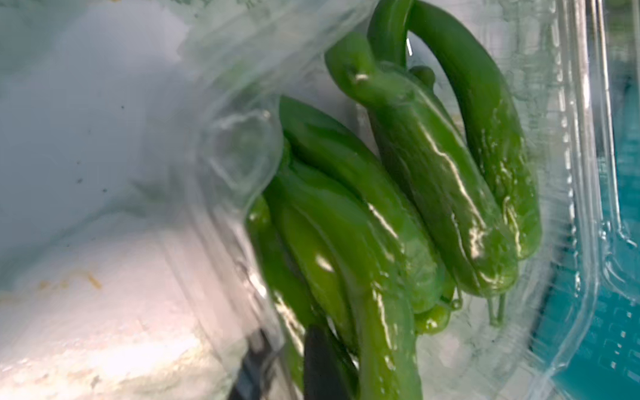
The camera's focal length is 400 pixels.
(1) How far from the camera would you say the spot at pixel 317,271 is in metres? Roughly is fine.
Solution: 0.12 m
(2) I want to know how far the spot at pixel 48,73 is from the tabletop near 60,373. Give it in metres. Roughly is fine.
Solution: 0.07 m
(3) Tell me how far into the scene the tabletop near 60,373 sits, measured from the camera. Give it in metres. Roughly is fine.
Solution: 0.11 m
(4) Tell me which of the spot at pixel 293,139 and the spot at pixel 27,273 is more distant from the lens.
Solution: the spot at pixel 293,139
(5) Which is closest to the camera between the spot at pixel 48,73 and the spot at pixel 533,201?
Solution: the spot at pixel 48,73
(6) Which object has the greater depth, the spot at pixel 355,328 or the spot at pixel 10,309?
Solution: the spot at pixel 355,328
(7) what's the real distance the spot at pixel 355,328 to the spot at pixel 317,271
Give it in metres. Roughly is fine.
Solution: 0.02 m
